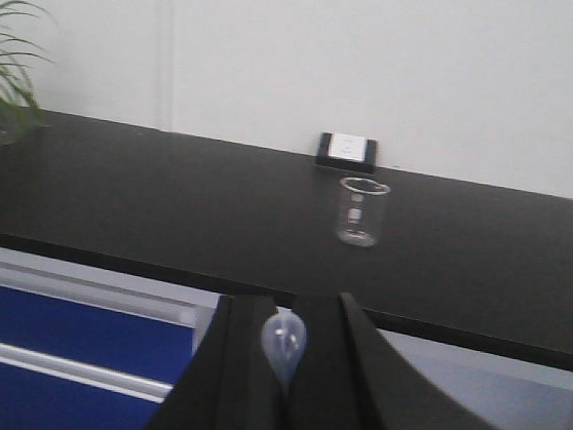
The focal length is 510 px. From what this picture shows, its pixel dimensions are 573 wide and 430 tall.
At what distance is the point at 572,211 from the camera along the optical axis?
1.125m

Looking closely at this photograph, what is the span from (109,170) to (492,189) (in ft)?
2.877

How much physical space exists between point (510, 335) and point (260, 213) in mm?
434

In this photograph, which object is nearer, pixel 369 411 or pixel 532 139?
pixel 369 411

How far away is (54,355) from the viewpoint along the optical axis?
80.4 cm

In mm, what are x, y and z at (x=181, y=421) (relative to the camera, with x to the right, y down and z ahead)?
(-16, 31, 78)

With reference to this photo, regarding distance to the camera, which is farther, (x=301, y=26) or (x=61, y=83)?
(x=61, y=83)

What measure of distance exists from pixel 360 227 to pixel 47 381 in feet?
1.831

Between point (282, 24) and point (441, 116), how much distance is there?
0.457 meters

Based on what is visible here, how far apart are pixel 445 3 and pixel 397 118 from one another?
284mm

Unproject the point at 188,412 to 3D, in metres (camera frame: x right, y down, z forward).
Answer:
(-0.015, 0.031, 0.080)

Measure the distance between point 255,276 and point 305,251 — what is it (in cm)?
10.4

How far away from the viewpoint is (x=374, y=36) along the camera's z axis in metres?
1.224

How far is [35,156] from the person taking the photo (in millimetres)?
1056

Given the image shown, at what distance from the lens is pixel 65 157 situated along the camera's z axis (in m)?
1.074

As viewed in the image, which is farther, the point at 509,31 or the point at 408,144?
the point at 408,144

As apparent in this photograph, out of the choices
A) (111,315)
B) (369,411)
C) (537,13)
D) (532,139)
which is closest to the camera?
(369,411)

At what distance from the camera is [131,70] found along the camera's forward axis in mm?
1353

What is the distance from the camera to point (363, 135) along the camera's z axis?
131.6 cm

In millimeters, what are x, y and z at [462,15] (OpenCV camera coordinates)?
(410, -465, 1174)

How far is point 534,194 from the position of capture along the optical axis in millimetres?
1224

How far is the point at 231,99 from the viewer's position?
1.338 meters

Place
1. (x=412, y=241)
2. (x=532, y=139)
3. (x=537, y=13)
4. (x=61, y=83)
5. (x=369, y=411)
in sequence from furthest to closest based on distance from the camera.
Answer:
1. (x=61, y=83)
2. (x=532, y=139)
3. (x=537, y=13)
4. (x=412, y=241)
5. (x=369, y=411)
